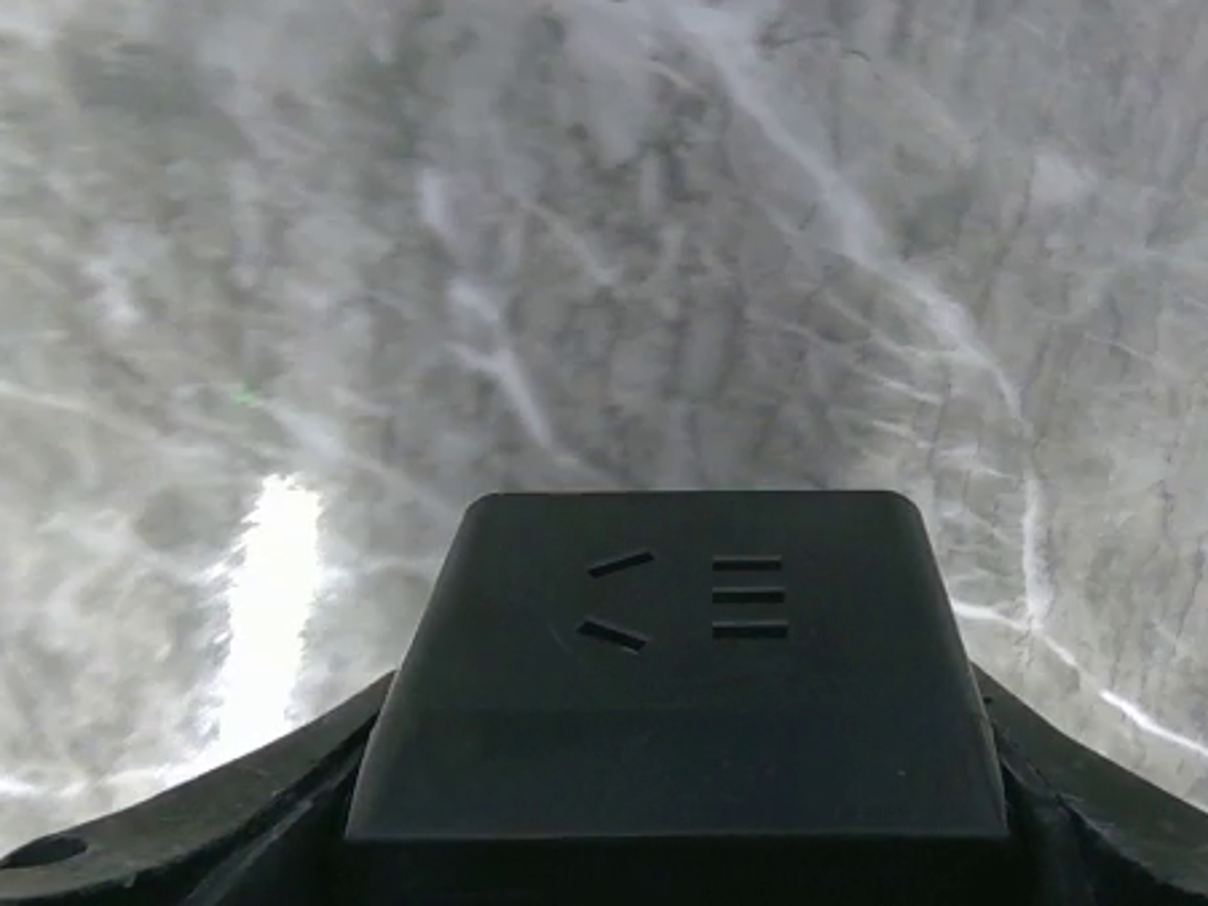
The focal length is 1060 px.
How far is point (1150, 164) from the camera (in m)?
0.166
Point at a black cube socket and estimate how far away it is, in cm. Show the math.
Position in the image: (678, 840)
Opposite edges: (346, 840), (1008, 840)
Apparent size = 1008 - 346 = 662 px
Real size: about 5.5 cm
Depth = focal length * real size / apparent size = 1060 * 5.5 / 662 = 8.8 cm
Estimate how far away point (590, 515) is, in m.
0.132
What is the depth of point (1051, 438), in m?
0.179
